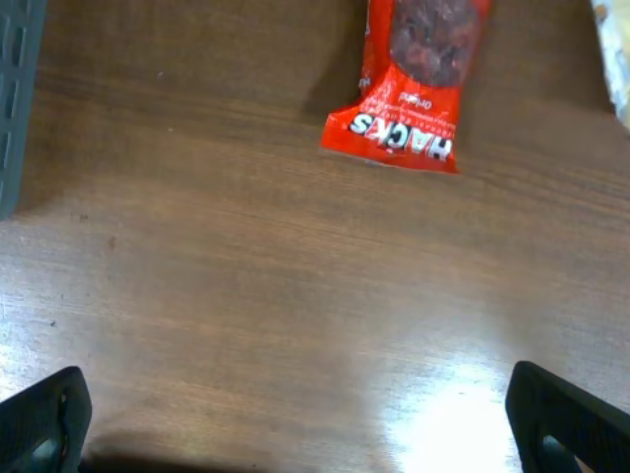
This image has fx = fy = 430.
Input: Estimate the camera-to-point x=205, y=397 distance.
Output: 390 millimeters, roughly.
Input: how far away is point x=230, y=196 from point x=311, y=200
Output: It comes to 71 millimeters.
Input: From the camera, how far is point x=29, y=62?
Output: 322 millimeters.
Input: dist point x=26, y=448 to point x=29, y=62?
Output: Around 348 millimeters.
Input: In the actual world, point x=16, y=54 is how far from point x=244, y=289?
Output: About 248 millimeters apart.
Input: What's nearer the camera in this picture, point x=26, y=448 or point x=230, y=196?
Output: Point x=26, y=448, by the look of it.
